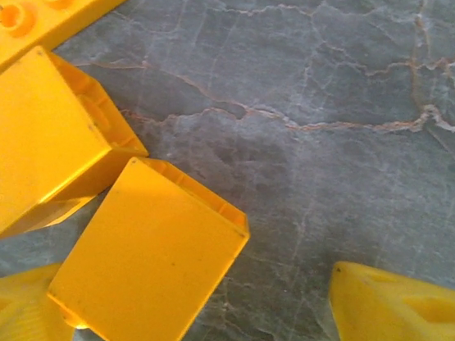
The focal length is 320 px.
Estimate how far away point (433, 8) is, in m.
0.096
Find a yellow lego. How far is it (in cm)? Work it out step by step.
Position in the image: (162, 239)
Endpoints: (89, 224), (205, 301)
Span in the image = sqrt((205 - 89)**2 + (301 - 224)**2) = 139 px
Actual span ~ 3.1 cm
Depth = focal length * actual span / span in the image = 320 * 3.1 / 139 = 7.1 cm
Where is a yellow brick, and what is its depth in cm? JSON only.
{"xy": [42, 141], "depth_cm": 7.5}
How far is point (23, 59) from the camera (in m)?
0.077
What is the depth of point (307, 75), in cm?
10.0
